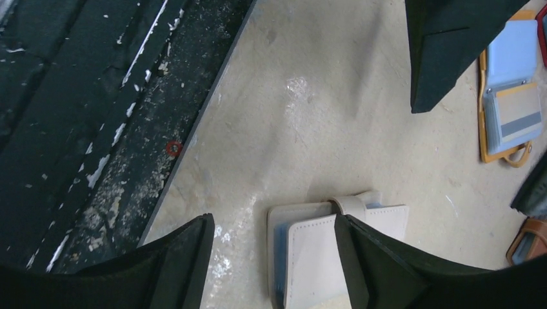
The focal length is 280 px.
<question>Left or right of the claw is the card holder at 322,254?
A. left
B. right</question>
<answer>B.</answer>
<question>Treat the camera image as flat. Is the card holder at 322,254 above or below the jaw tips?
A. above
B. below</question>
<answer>B.</answer>
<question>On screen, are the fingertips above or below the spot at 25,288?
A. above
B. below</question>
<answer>A.</answer>
